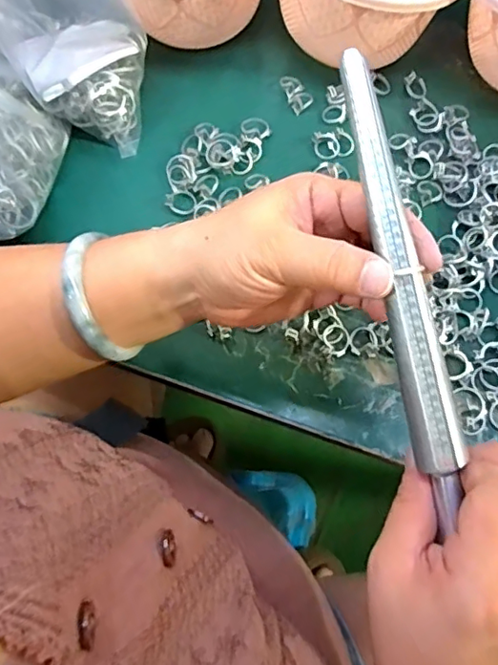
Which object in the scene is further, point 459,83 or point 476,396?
point 459,83

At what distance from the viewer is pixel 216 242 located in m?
0.25

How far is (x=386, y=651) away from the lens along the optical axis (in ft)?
0.77

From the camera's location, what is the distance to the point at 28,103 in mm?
406

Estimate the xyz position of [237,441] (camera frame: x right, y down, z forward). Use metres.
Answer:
(-0.018, 0.199, 1.059)

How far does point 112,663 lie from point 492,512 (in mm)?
140

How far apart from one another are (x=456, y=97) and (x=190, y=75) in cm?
22.1

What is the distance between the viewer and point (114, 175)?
0.42 meters

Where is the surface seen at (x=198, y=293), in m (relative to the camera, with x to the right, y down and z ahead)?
(-0.023, -0.019, 0.267)

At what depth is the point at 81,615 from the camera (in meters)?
0.17

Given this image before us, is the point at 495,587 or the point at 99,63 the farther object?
the point at 99,63

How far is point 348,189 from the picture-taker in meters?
0.24

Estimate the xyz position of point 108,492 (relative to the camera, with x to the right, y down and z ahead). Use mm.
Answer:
(-50, 57, 213)

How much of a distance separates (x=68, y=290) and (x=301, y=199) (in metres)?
0.12

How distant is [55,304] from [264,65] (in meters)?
0.29

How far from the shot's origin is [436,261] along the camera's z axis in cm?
23.4

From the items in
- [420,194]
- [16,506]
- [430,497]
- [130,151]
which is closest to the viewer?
[16,506]

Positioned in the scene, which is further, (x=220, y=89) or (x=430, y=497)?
(x=220, y=89)

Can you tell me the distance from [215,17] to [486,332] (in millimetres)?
311

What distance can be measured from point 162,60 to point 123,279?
27.0 cm

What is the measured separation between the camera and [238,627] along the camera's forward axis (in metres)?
0.21

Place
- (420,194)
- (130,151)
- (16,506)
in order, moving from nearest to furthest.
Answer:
(16,506)
(420,194)
(130,151)

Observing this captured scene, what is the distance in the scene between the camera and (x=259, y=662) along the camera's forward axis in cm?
20.5
